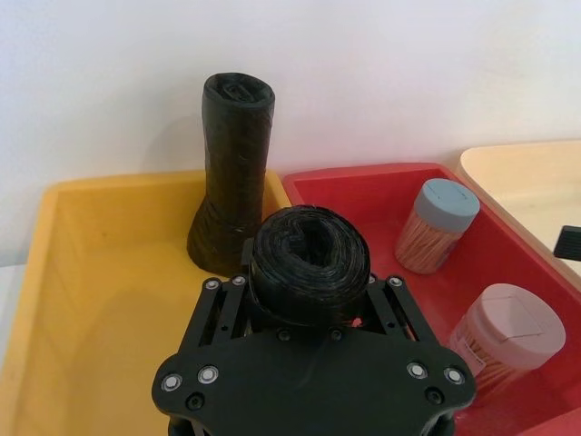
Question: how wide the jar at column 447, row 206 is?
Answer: 48 millimetres

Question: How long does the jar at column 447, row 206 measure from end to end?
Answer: 95 millimetres

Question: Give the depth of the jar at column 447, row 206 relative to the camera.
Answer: 311 millimetres

